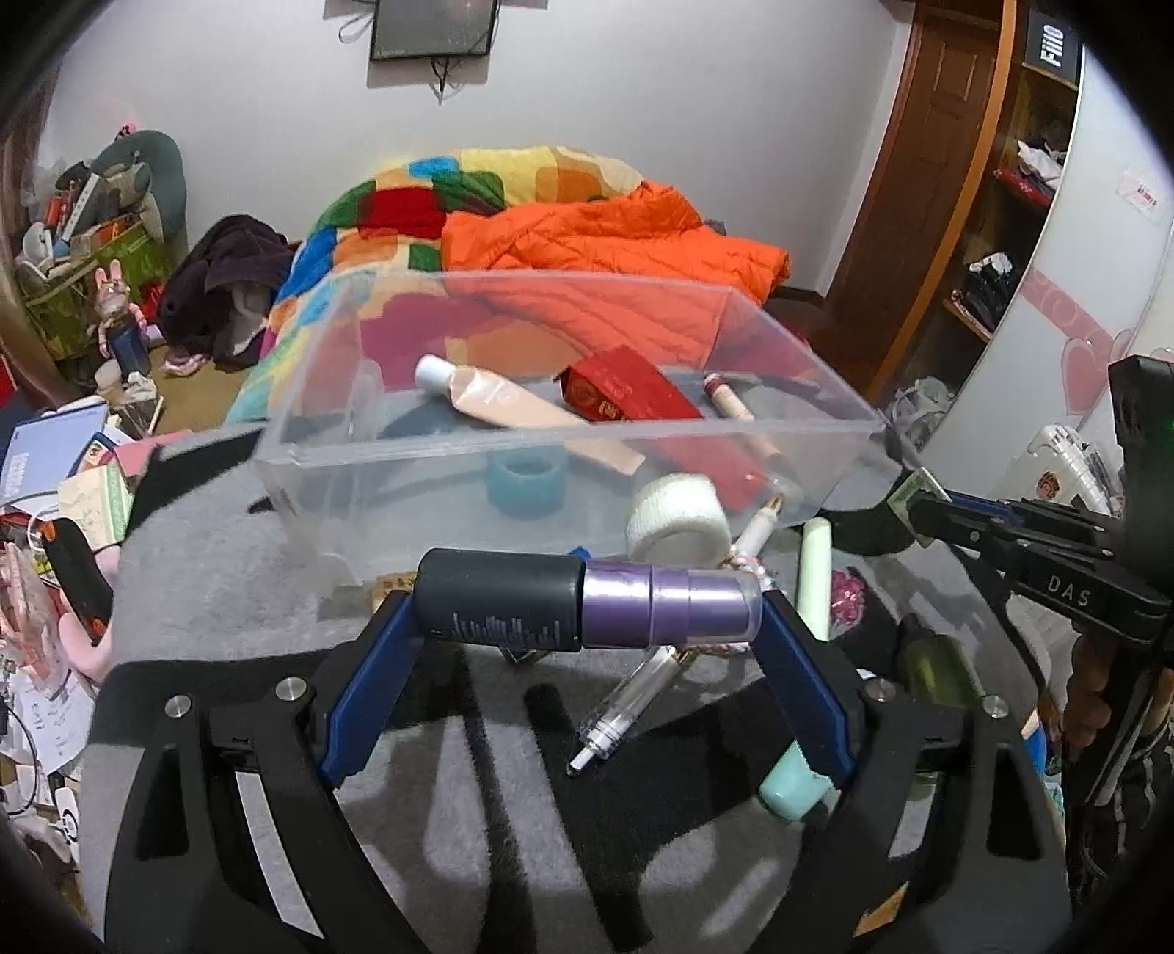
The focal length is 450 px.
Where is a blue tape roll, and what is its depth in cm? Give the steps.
Pixel: (527, 481)
Endpoints: (485, 483), (566, 483)
Size in the image = 566 - 485 = 81 px
Real size ≈ 2.8 cm
Distance from the camera = focal length · real size / size in the image = 450 · 2.8 / 81 = 15.6 cm
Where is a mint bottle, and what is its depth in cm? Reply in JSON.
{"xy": [793, 786], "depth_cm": 11.4}
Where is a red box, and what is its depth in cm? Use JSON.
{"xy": [624, 386], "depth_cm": 25.8}
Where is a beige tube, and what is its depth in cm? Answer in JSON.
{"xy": [499, 400], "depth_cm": 25.0}
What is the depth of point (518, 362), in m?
0.29
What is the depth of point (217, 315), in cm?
62.0
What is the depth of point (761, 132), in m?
1.45
